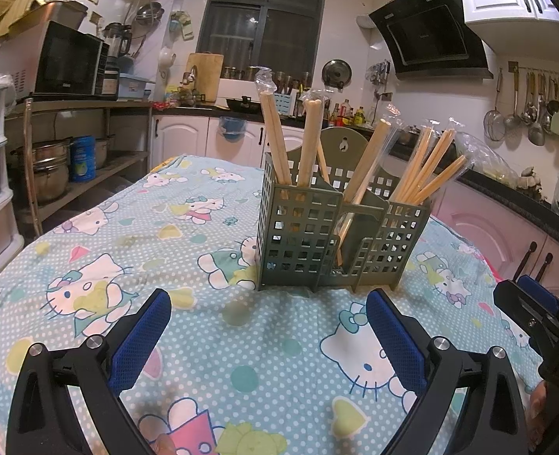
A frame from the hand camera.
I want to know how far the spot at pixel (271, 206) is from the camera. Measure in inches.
7.8 inches
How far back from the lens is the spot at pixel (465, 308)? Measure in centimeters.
24.2 centimeters
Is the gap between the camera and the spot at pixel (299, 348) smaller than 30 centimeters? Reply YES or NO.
YES
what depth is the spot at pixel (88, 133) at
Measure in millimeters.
1122 millimeters
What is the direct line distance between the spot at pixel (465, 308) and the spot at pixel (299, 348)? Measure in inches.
9.8 inches
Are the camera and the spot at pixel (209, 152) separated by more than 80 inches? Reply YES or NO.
NO
